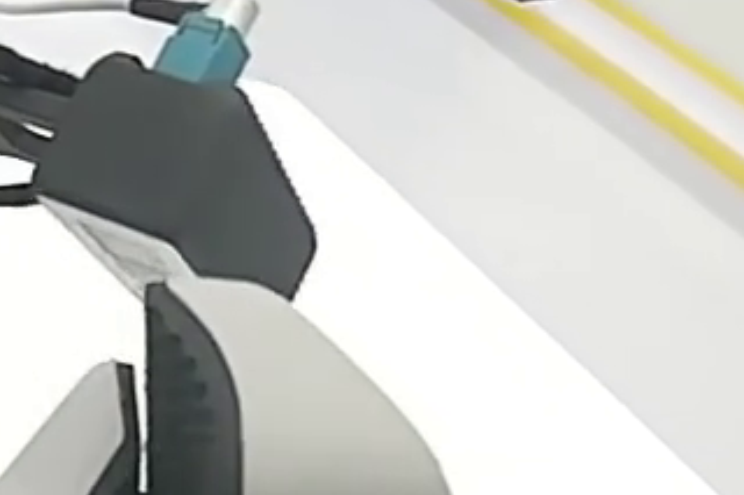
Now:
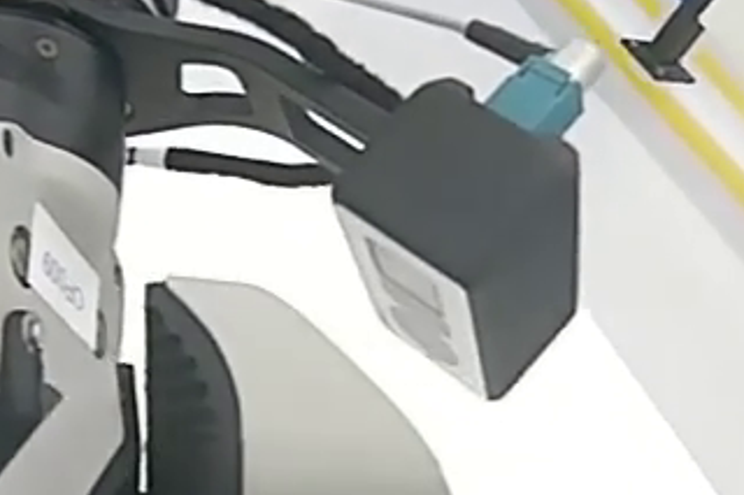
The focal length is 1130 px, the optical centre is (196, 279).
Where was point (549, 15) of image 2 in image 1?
out of view
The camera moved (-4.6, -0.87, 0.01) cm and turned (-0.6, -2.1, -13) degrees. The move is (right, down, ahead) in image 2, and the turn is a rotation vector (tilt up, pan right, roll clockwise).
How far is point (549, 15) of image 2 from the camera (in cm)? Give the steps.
Match in image 1: out of view, so can't triangulate
Depth by eye ≈ 206.9 cm
